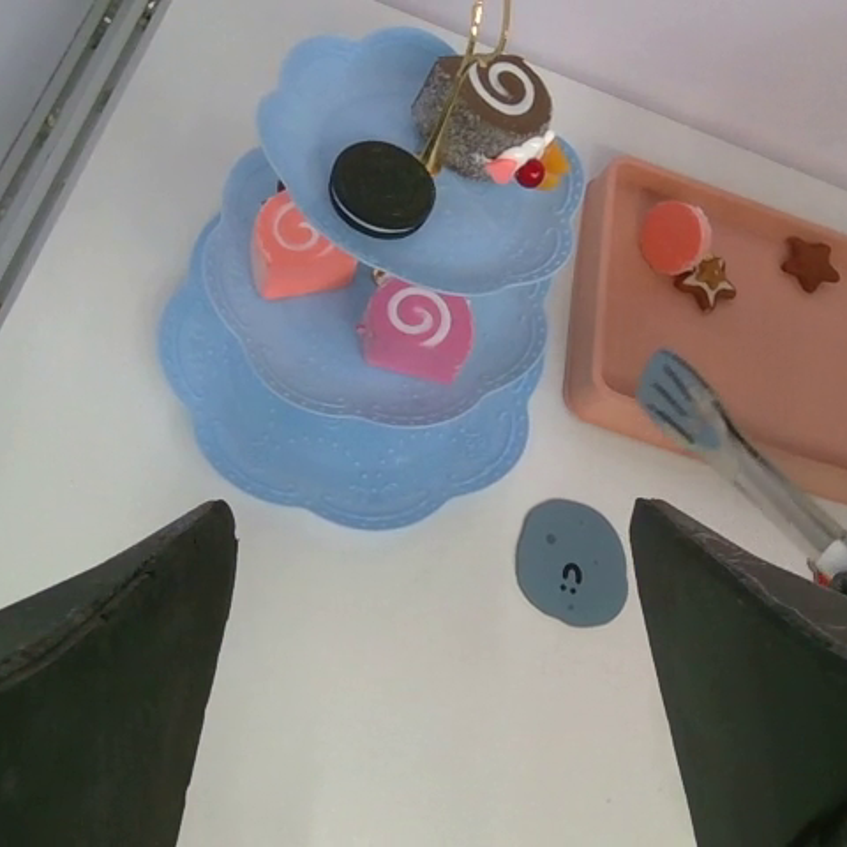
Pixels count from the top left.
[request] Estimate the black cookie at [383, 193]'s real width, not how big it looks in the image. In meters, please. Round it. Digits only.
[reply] 0.05
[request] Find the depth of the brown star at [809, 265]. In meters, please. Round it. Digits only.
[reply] 0.65
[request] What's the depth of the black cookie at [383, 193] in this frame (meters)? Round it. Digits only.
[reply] 0.32
